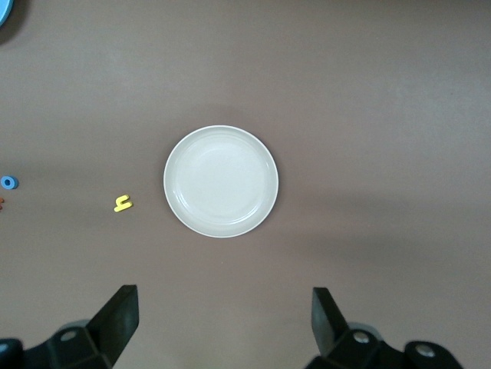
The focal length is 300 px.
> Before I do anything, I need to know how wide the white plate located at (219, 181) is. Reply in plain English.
Best guess: 8 inches.
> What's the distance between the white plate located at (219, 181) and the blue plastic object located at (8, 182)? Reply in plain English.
About 15 inches apart.
